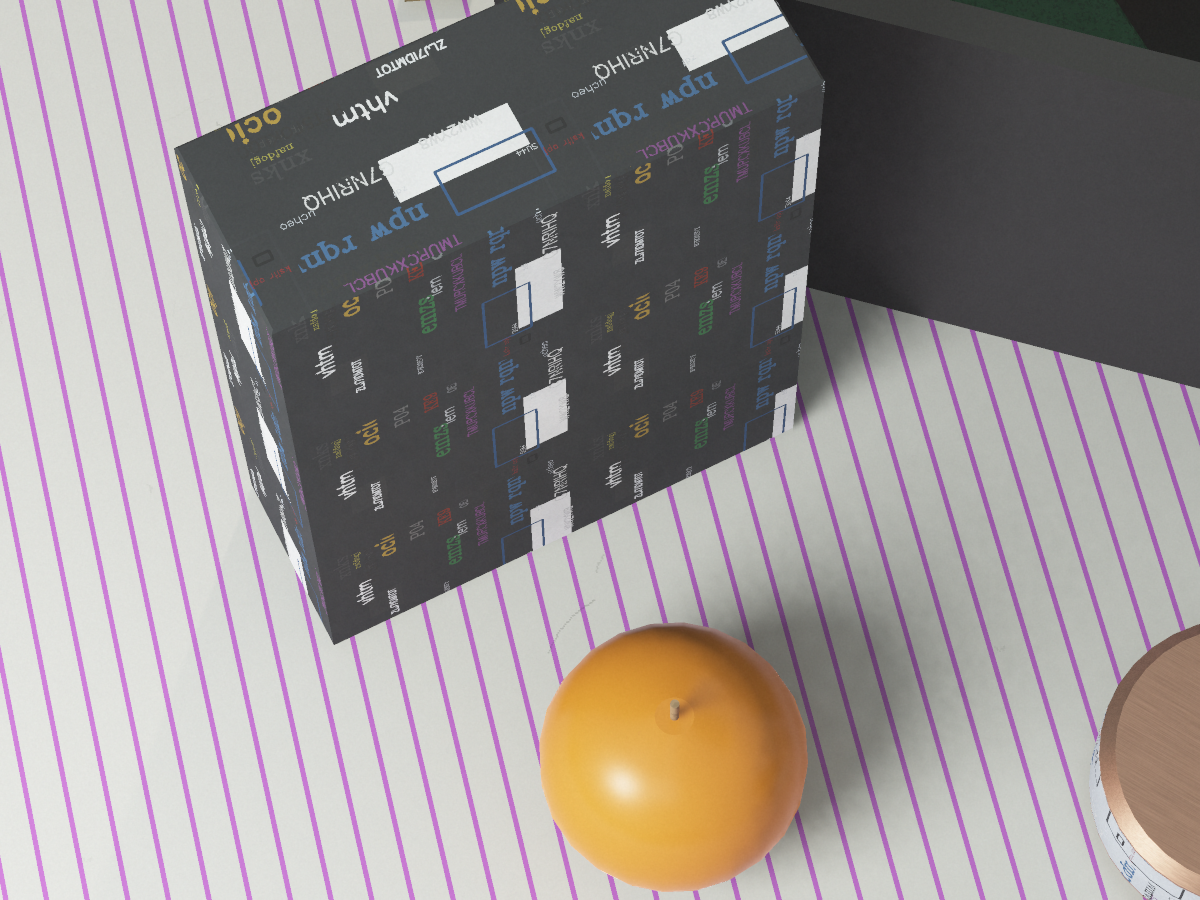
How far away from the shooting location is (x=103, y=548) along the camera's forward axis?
1.166 m

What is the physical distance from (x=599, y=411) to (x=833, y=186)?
0.329ft

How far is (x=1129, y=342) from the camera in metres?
1.169

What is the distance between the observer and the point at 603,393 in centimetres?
108.5

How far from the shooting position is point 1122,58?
1035 millimetres

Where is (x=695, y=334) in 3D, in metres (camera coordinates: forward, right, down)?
(1.080, 0.026, -0.032)

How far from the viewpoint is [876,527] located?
1.167 metres

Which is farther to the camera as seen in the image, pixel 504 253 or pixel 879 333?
pixel 879 333

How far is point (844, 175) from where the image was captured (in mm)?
1124

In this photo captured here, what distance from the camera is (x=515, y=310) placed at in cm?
100.9

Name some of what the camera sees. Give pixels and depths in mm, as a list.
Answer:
- box (508,282): 993 mm

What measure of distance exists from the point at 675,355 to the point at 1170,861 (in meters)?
0.195

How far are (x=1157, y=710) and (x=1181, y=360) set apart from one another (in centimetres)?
11.9

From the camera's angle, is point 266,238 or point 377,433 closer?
point 266,238

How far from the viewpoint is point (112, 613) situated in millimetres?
1158

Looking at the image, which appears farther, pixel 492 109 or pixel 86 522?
pixel 86 522

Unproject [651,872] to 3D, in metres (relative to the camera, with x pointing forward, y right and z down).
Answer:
(1.082, 0.014, 0.115)

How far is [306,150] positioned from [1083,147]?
0.225 metres
